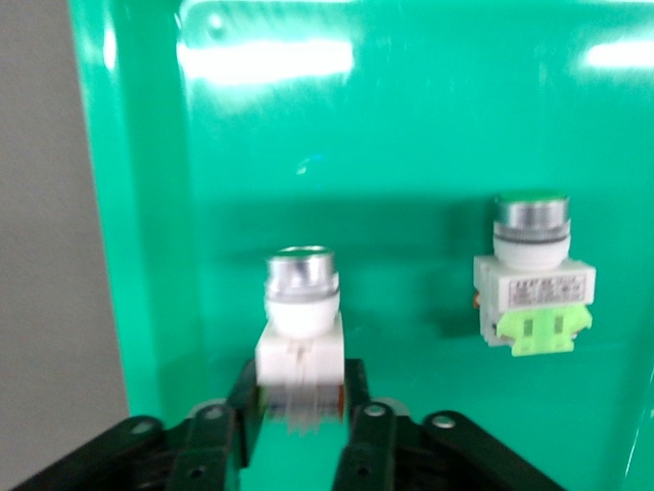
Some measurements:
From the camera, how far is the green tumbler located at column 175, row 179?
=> I'd need a view that shows the green tumbler, and this one doesn't.
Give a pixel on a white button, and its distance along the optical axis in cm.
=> column 299, row 342, 14.3 cm
